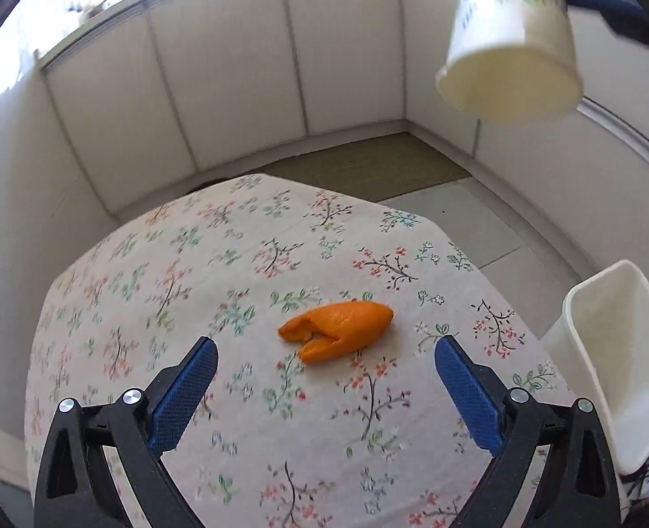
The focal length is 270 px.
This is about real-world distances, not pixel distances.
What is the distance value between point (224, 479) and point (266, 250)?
0.683ft

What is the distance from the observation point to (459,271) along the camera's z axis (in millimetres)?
218

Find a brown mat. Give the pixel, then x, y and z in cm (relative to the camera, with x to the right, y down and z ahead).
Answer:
(373, 162), at (16.1, -33.6, 85.1)

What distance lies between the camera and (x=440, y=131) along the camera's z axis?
78.1cm

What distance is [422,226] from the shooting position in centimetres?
26.5

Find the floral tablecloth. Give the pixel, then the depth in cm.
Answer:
[249, 259], 26.0 cm

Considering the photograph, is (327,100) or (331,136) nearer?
(327,100)

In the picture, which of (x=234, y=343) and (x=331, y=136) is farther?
(x=331, y=136)

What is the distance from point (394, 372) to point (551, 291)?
540mm

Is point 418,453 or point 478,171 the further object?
point 478,171

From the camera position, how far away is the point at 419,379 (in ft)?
0.544

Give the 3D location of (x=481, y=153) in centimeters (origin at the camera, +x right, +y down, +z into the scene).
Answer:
(45.9, -32.6, 65.7)

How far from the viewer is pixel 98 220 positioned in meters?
0.696

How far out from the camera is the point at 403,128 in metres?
0.995

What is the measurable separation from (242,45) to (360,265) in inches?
30.67

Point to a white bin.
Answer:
(624,365)

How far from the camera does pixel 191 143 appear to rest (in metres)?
0.744

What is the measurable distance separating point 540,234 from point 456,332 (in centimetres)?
62.7

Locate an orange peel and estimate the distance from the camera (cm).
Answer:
(335, 330), 18.3 cm

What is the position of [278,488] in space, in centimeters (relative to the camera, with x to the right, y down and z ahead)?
(-3.0, 14.3, 12.8)

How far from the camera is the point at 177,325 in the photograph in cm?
21.8
